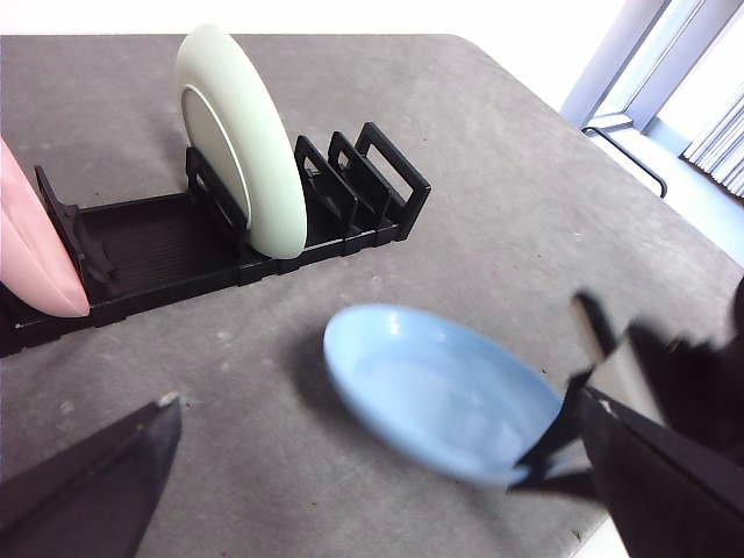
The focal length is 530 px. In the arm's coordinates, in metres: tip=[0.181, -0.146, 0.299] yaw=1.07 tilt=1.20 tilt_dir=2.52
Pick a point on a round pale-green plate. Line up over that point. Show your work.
Round pale-green plate: pixel (243, 138)
Going straight down, the gripper lands: below the image
Gap right in the image ≈ -0.071 m
Gap up in the image ≈ 0.270 m
Image right, in the arm's axes = (cos(yaw), sin(yaw)) = (cos(1.07), sin(1.07)) = (0.480, 0.877)
Image up, in the arm's axes = (-sin(yaw), cos(yaw)) = (-0.877, 0.480)
Move = gap right * image right + gap up * image up = -0.071 * (0.480, 0.877) + 0.270 * (-0.877, 0.480) = (-0.271, 0.067) m
New position = tip + move = (0.181, -0.146) + (-0.271, 0.067) = (-0.090, -0.079) m
Distance to move = sqrt((-0.271)^2 + 0.067^2) = 0.279 m
Already lined up (within 0.02 m)? 0.279 >= 0.02, so no
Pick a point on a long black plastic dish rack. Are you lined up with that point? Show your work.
Long black plastic dish rack: pixel (222, 250)
Going straight down, the gripper lands: below the image
Gap right in the image ≈ -0.084 m
Gap up in the image ≈ 0.318 m
Image right, in the arm's axes = (cos(yaw), sin(yaw)) = (cos(1.07), sin(1.07)) = (0.480, 0.877)
Image up, in the arm's axes = (-sin(yaw), cos(yaw)) = (-0.877, 0.480)
Move = gap right * image right + gap up * image up = -0.084 * (0.480, 0.877) + 0.318 * (-0.877, 0.480) = (-0.319, 0.079) m
New position = tip + move = (0.181, -0.146) + (-0.319, 0.079) = (-0.138, -0.067) m
Distance to move = sqrt((-0.319)^2 + 0.079^2) = 0.329 m
Lined up (within 0.02 m)? 0.329 >= 0.02, so no
